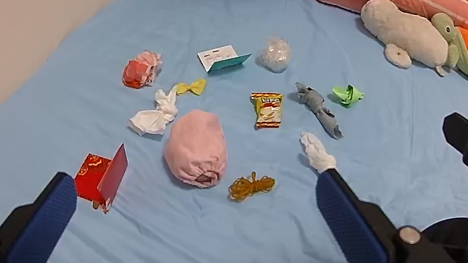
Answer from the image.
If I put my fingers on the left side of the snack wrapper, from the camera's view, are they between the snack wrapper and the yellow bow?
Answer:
yes
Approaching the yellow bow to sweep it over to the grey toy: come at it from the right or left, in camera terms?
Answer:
left
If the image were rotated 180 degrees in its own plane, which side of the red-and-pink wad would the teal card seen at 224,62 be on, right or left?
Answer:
left
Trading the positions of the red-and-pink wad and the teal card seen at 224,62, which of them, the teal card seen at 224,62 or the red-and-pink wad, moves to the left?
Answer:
the teal card
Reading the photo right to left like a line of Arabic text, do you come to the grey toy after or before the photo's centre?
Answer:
before
